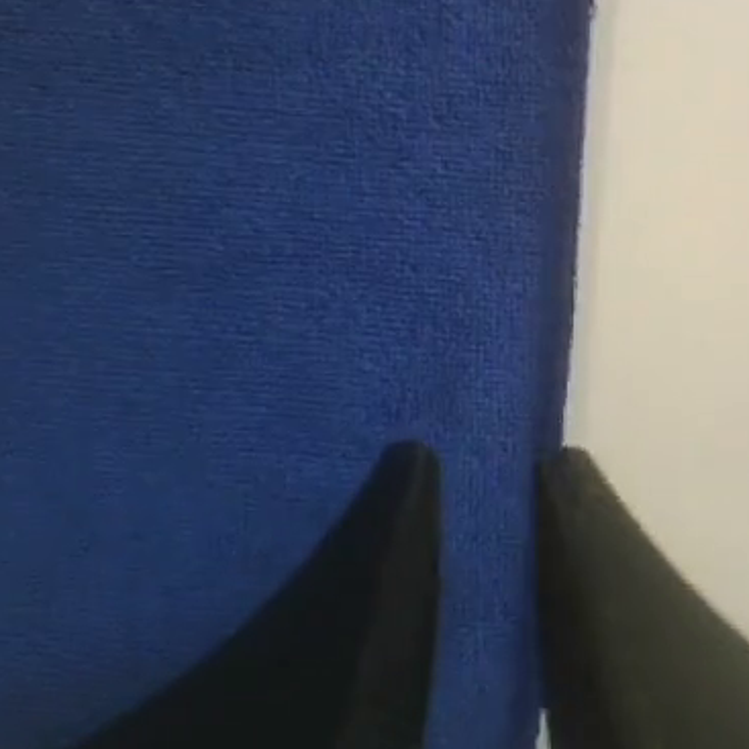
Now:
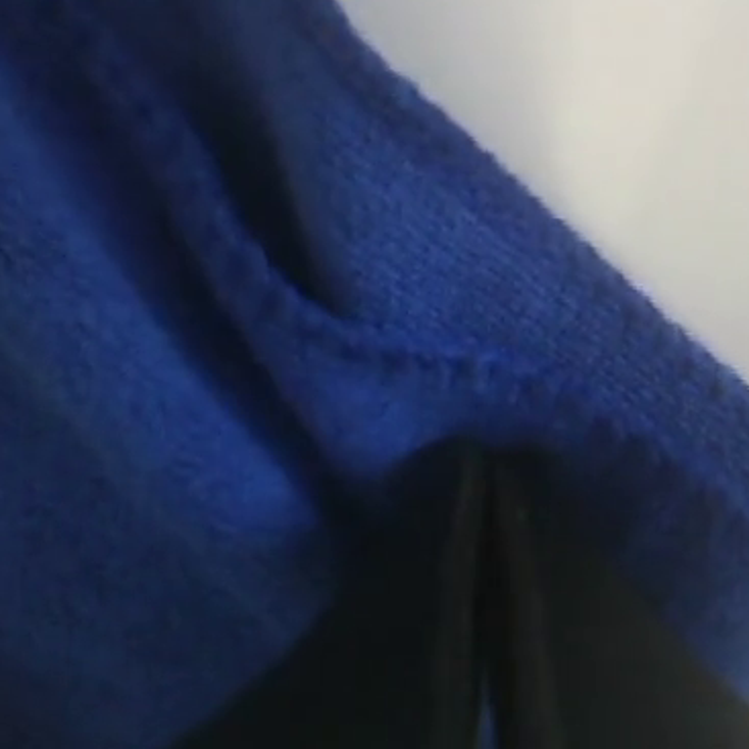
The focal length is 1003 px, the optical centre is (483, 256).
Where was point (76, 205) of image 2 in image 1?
out of view
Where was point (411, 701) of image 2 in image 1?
on the gripper
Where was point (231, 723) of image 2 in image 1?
on the gripper
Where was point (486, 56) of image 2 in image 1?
out of view
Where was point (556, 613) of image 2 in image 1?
on the gripper
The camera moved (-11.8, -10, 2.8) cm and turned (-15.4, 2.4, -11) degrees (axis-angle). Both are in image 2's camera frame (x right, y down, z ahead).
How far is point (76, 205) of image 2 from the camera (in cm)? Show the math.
Match in image 1: out of view, so can't triangulate
Depth ≈ 10.7 cm
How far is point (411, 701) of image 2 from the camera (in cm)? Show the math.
Match in image 1: it moves with the camera, so can't triangulate
Depth ≈ 6.8 cm
